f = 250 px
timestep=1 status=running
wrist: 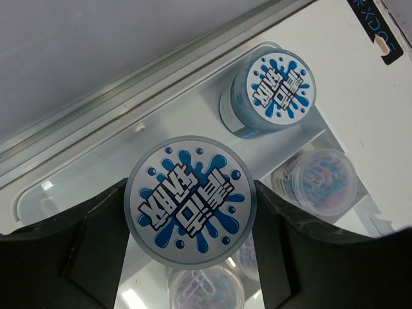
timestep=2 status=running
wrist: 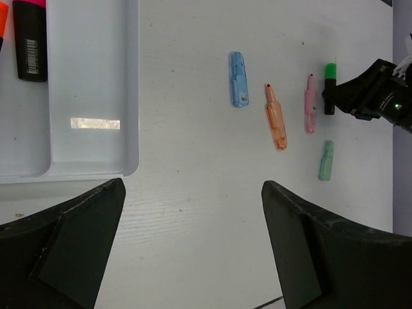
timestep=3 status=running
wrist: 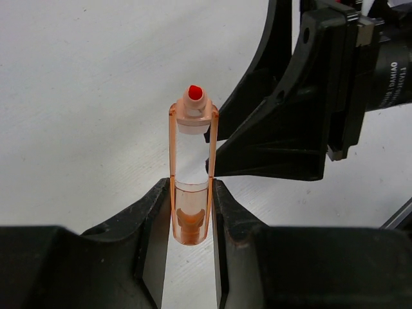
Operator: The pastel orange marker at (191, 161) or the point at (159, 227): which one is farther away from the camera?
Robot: The pastel orange marker at (191, 161)
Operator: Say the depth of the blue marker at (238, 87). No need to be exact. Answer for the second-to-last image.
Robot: 390 millimeters
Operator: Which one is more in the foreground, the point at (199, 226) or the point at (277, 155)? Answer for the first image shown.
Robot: The point at (199, 226)
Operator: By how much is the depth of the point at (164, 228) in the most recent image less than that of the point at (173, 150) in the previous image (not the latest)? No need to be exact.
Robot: 237 millimeters
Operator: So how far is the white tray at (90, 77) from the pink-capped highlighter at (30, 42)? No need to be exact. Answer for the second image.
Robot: 63 millimeters
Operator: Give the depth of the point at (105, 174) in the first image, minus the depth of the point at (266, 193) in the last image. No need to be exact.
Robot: -111 millimeters
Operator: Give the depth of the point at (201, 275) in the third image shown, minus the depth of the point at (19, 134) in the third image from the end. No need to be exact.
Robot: 75 millimeters
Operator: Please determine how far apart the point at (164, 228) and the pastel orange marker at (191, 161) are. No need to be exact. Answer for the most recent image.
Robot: 43 millimeters
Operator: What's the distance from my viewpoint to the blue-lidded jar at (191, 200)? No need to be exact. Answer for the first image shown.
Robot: 111 millimeters
